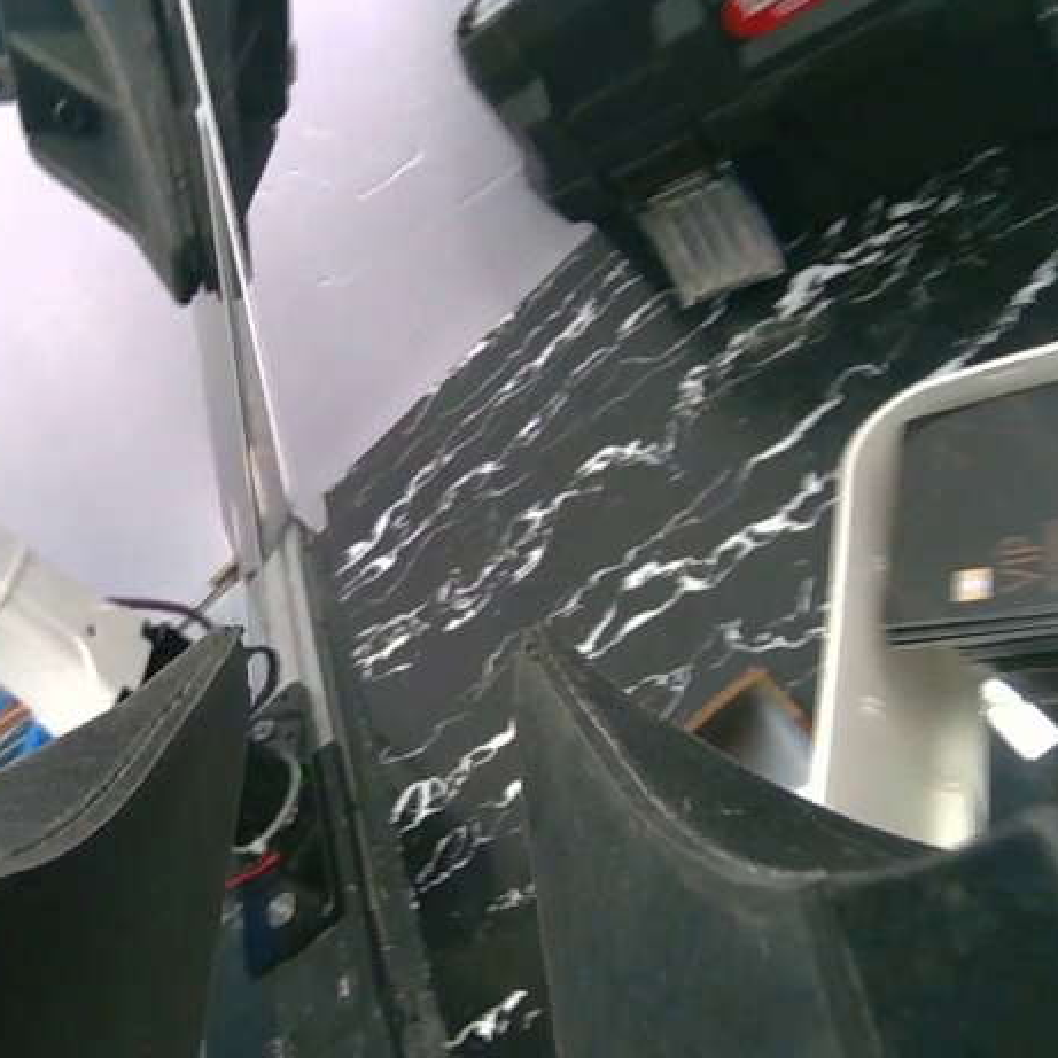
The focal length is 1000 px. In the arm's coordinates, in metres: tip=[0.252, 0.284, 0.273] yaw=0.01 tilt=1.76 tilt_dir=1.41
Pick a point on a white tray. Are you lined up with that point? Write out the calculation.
White tray: pixel (900, 719)
Going straight down, the gripper lands: below the image
Error right in the image ≈ 0.034 m
Error up in the image ≈ 0.109 m
Image right, in the arm's axes = (cos(yaw), sin(yaw)) = (cos(0.01), sin(0.01)) = (1.000, 0.010)
Image up, in the arm's axes = (-sin(yaw), cos(yaw)) = (-0.010, 1.000)
Move = error right × image right + error up × image up = 0.034 × (1.000, 0.010) + 0.109 × (-0.010, 1.000) = (0.033, 0.109) m
Goal = tip + move = (0.252, 0.284) + (0.033, 0.109) = (0.285, 0.393) m
Length of the move = √(0.033² + 0.109²) = 0.114 m
Lined up (within 0.02 m)? 0.114 ≥ 0.02, so no
